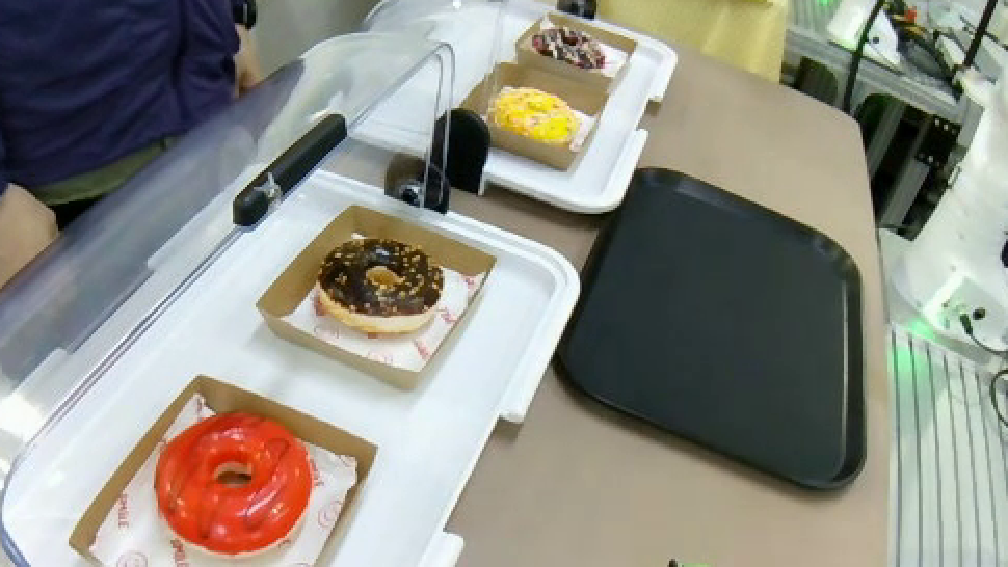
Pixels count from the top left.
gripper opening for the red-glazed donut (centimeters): 9.1
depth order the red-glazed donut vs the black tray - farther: black tray
